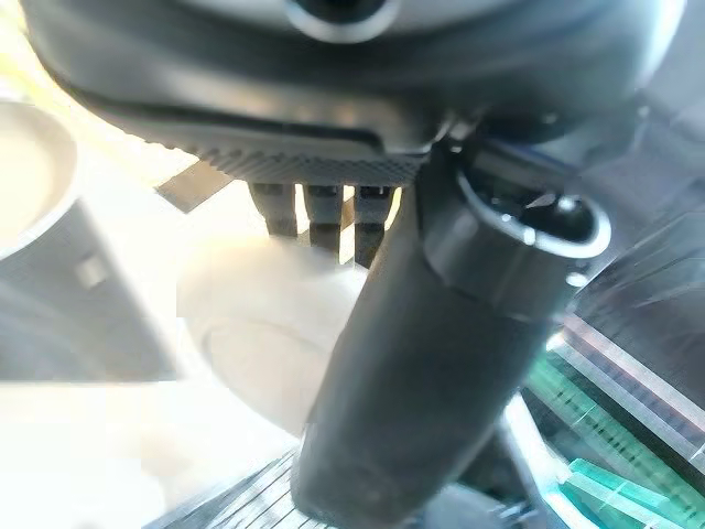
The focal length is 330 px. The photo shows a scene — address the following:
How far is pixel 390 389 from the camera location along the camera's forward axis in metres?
0.07

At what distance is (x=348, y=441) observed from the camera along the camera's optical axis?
2.98 inches

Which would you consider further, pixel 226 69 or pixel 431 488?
pixel 431 488

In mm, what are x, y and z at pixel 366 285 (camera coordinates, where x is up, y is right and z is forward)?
(-1, 0, 70)

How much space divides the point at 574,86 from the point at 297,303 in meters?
0.08

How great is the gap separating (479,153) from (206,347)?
0.349ft

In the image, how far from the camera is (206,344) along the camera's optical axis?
0.12m

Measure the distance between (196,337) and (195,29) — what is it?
9.9 cm

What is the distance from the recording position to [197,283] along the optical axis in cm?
11.4

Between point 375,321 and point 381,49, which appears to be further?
point 375,321

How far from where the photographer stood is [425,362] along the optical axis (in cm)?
6.1

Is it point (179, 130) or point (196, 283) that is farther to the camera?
point (196, 283)

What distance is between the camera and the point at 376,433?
72 millimetres

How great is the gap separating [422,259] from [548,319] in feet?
0.07

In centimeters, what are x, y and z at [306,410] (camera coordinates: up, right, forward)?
(-4.1, -1.9, 10.6)

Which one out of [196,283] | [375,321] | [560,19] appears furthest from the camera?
[196,283]

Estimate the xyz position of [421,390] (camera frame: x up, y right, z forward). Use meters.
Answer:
(-0.021, 0.010, 0.064)

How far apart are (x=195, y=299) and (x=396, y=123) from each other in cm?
9.7

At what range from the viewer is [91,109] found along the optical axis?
0.05 meters

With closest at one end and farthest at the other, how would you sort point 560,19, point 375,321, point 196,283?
1. point 560,19
2. point 375,321
3. point 196,283

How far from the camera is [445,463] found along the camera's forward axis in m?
0.07

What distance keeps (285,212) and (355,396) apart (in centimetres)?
7.6

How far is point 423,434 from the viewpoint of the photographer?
0.07 meters
